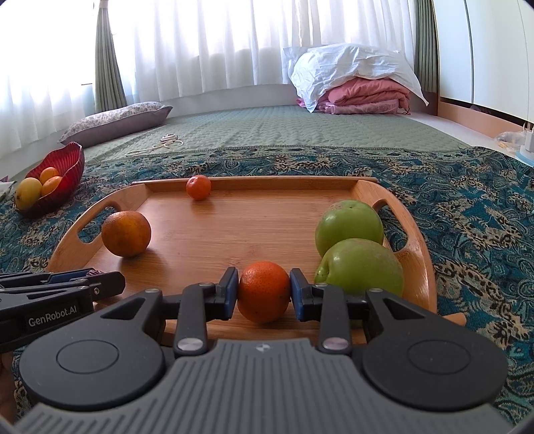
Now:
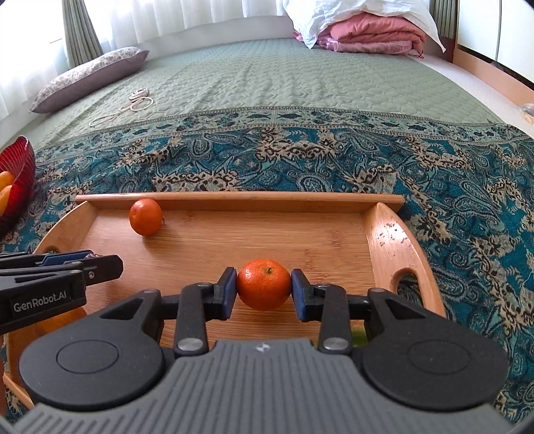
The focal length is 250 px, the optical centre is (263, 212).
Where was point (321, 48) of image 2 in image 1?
[320, 112]
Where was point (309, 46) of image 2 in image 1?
[310, 110]
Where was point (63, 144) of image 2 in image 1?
[104, 164]
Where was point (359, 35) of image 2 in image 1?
[352, 98]
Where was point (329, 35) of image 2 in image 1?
[327, 100]
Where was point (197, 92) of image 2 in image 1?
[220, 139]
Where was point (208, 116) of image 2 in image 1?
[233, 150]
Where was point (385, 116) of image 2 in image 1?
[369, 149]
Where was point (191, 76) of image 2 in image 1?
[212, 129]
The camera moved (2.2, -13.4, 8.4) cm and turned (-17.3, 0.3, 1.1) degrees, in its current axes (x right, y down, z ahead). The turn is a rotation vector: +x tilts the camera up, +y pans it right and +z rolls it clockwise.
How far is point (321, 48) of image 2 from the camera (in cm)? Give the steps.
In image 1: (320, 112)
Lens distortion: too large to triangulate
Depth: about 91.5 cm
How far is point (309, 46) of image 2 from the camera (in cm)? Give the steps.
In image 1: (310, 110)
Lens distortion: too large to triangulate
Depth: about 90.6 cm
